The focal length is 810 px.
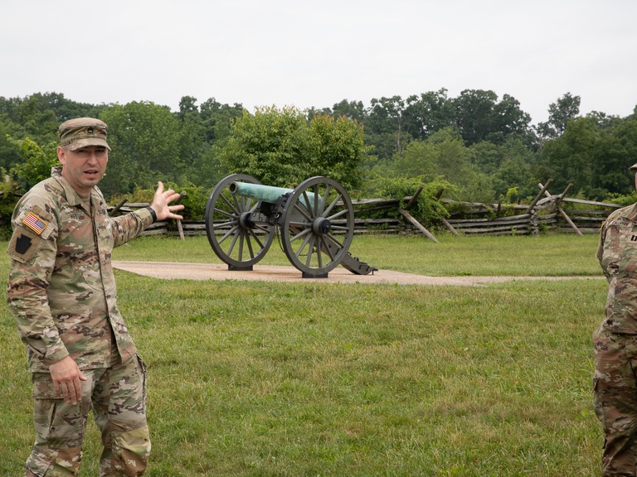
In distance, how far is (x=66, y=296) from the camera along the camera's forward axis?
3.41 m

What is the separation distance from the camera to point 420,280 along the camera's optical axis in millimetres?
13021

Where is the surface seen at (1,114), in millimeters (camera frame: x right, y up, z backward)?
(-30308, 11859, -76200)

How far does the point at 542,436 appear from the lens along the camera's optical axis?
5.43 m

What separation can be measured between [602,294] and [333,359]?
4887mm

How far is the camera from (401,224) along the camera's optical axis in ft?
90.6

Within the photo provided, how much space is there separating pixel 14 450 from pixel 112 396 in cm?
209

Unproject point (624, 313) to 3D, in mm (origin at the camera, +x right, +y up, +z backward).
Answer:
(1505, -370, -4051)

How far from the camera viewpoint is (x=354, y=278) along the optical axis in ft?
43.5

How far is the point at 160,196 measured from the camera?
4.14 m

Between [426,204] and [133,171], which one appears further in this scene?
[133,171]

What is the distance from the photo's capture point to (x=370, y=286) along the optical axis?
11.5 meters

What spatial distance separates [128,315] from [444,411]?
183 inches

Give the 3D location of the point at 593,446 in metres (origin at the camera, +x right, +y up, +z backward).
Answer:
(1.72, -1.31, -5.14)

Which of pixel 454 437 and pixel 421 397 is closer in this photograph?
pixel 454 437

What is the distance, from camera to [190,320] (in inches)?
365

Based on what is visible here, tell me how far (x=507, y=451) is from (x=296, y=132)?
120 feet

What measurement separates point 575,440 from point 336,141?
36.3 metres

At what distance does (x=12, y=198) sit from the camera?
2229cm

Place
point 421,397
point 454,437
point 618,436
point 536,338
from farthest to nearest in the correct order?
point 536,338 > point 421,397 > point 454,437 > point 618,436

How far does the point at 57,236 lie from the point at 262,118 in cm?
3856

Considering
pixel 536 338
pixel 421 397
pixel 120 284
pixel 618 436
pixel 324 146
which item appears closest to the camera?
pixel 618 436
